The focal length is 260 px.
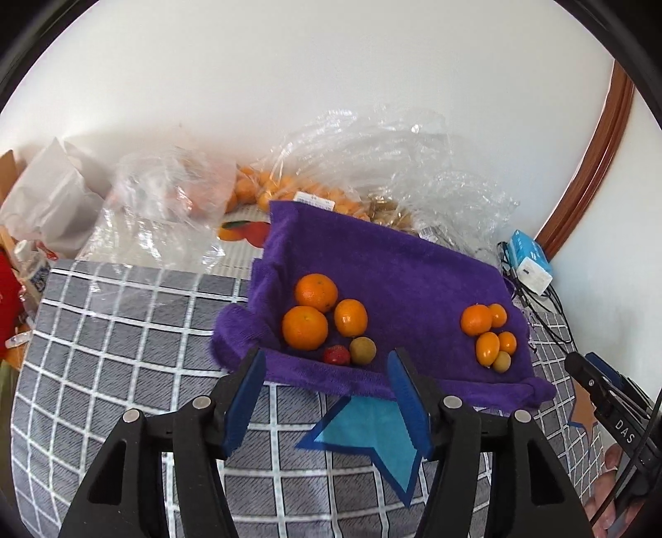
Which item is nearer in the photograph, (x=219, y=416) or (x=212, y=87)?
(x=219, y=416)

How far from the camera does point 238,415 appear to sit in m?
0.073

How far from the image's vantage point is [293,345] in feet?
0.686

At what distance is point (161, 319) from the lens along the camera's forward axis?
0.203 meters

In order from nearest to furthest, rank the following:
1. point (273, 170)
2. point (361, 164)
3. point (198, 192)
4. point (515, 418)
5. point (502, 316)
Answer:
point (515, 418) → point (198, 192) → point (502, 316) → point (273, 170) → point (361, 164)

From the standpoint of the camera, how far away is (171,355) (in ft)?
0.616

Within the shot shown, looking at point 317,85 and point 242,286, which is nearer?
point 242,286

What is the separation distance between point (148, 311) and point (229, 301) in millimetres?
85

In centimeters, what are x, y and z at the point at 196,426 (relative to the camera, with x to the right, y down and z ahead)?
(-3.9, 4.1, 6.0)

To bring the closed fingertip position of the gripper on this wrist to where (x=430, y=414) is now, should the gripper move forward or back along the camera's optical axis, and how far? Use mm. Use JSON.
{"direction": "back", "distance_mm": 64}

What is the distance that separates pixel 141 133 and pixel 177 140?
81 millimetres

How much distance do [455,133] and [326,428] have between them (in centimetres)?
47.6

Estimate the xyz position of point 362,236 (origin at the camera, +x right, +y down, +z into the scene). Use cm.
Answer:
(4.5, -6.6, 32.3)

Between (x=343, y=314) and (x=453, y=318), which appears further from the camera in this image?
(x=453, y=318)

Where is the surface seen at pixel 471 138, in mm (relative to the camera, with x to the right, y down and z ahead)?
(263, -271, 351)

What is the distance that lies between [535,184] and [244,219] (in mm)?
622

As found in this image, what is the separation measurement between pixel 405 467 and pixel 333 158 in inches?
15.38

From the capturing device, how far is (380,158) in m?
0.352

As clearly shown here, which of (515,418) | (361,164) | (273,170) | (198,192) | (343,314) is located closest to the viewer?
(515,418)

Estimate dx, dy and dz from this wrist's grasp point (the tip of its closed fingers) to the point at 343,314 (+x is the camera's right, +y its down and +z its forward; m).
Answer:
(0.015, -0.010, 0.100)

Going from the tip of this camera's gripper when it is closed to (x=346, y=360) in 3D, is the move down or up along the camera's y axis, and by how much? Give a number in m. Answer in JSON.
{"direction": "down", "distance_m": 0.027}

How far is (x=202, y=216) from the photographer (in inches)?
9.67

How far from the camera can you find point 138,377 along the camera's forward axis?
16.4cm

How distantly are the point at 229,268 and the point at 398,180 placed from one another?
0.290 metres

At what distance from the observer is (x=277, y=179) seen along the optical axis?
1.090 ft

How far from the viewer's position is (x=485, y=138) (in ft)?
1.142

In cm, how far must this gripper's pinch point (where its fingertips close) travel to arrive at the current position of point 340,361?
8.2
